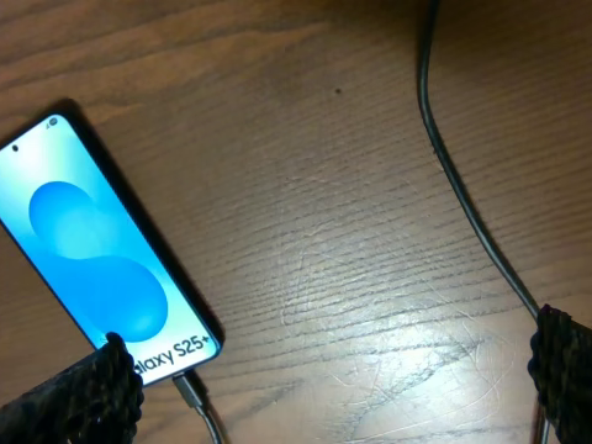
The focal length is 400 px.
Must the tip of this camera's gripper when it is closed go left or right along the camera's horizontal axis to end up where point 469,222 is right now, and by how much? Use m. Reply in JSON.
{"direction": "right", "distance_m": 0.082}

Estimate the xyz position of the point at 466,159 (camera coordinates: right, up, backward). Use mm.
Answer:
(83, 30, -188)

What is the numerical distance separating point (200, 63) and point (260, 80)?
0.101ft

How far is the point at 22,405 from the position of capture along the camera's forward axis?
71 mm

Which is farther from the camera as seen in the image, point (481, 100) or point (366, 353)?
point (366, 353)

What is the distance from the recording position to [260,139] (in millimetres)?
202

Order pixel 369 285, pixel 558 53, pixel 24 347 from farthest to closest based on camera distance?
1. pixel 24 347
2. pixel 369 285
3. pixel 558 53

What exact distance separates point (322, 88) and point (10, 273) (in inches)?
8.40

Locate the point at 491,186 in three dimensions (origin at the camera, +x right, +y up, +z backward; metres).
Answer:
(0.096, 0.017, -0.190)

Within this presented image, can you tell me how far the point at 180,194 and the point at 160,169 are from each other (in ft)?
0.053

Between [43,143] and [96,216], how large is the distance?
0.145ft

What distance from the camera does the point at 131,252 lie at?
0.221 meters

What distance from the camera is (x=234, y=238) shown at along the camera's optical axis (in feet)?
0.718

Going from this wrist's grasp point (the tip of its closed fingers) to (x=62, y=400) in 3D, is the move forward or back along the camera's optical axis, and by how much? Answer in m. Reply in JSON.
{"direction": "back", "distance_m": 0.018}

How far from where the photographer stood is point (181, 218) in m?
0.221

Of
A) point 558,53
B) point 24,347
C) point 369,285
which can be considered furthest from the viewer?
point 24,347

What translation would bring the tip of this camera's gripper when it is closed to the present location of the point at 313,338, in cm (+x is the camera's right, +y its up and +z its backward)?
(0.5, -3.2, -13.4)

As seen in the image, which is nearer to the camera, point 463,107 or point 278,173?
point 463,107

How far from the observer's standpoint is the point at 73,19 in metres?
0.199

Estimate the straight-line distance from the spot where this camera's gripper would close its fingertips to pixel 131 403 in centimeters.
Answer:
4.8

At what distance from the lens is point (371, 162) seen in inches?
7.72

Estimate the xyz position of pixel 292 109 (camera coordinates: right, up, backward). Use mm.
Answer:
(-1, 55, -195)

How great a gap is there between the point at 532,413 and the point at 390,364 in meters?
0.088

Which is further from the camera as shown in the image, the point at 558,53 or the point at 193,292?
the point at 193,292

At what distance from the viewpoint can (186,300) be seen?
22.5 cm

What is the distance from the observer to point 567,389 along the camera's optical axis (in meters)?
0.072

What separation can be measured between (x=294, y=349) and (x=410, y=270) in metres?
0.082
